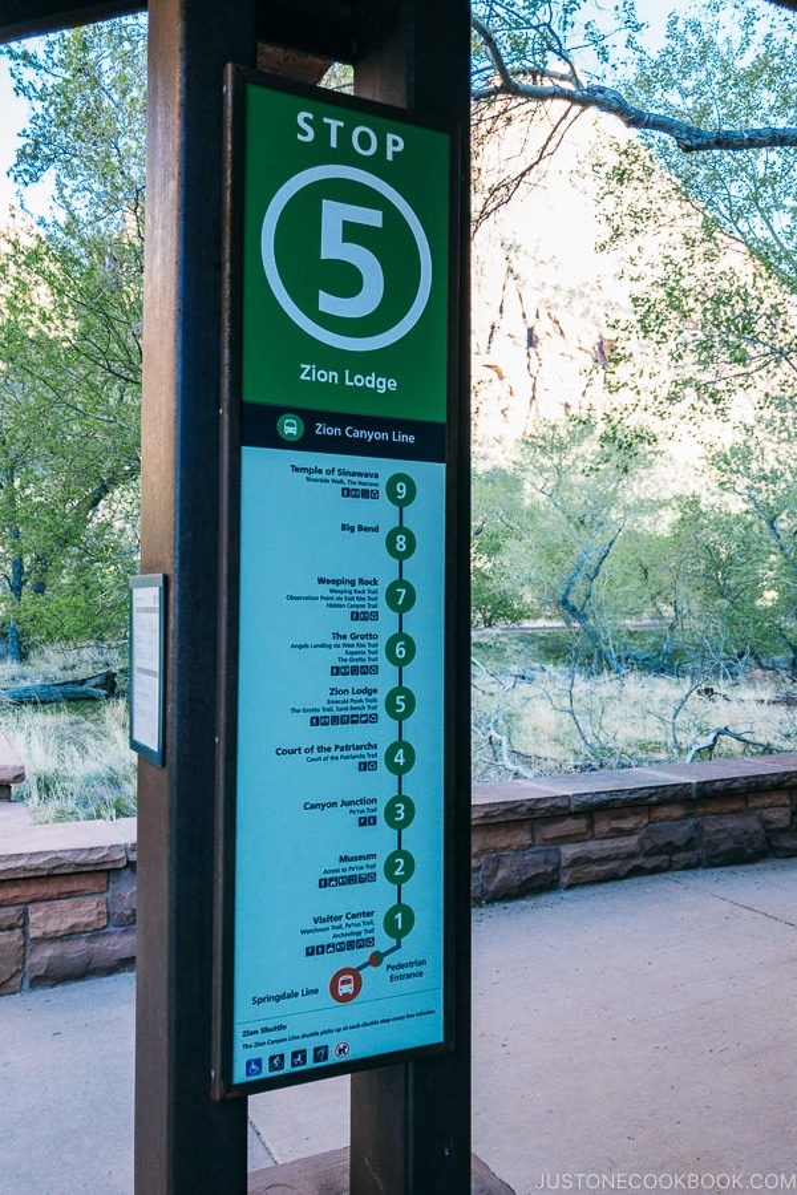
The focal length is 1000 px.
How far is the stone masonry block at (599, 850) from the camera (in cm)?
416.8
